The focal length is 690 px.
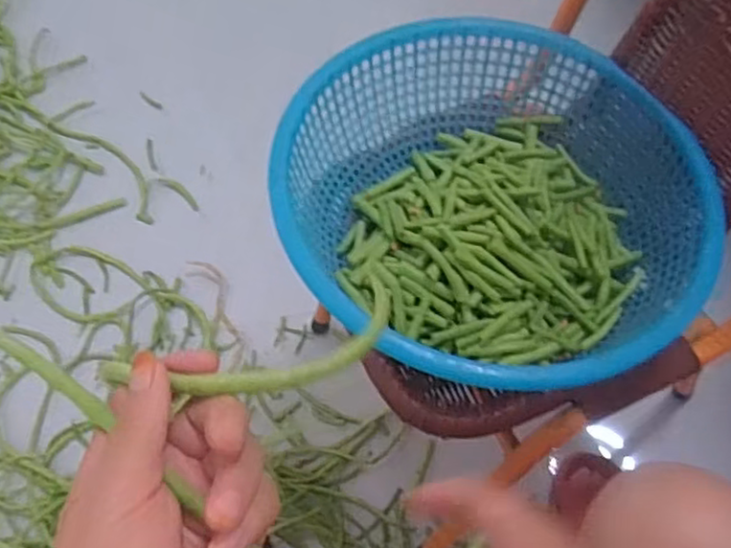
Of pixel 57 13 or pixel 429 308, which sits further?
pixel 57 13

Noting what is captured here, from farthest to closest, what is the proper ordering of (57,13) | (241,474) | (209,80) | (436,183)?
1. (57,13)
2. (209,80)
3. (436,183)
4. (241,474)

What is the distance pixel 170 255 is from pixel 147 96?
30.2 centimetres

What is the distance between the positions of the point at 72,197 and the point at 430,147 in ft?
2.110

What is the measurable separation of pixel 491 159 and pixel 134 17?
0.923 metres

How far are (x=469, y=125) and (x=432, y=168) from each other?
7.3 centimetres

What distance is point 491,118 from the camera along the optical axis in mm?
664

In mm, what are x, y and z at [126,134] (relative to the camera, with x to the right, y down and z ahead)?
(-371, -216, 1126)

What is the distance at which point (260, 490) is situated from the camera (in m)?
0.260

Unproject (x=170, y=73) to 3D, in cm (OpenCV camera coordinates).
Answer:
(-32.2, -33.1, 119.5)

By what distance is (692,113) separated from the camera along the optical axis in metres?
0.570

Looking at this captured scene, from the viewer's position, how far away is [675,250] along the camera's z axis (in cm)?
54.6

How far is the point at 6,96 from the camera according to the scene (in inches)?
46.03

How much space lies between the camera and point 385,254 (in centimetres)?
57.6

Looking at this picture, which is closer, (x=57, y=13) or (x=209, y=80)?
(x=209, y=80)

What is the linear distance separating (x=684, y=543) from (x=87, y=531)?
29.1 centimetres

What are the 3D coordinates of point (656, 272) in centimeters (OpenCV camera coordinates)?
(24.4, -0.1, 56.7)

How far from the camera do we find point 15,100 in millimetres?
1167

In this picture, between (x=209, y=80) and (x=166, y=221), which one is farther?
(x=209, y=80)

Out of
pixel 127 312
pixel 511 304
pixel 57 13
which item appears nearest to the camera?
pixel 511 304

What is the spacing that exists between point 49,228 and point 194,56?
38.4cm

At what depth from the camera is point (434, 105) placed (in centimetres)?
65.5

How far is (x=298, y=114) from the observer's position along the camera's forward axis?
0.548 metres
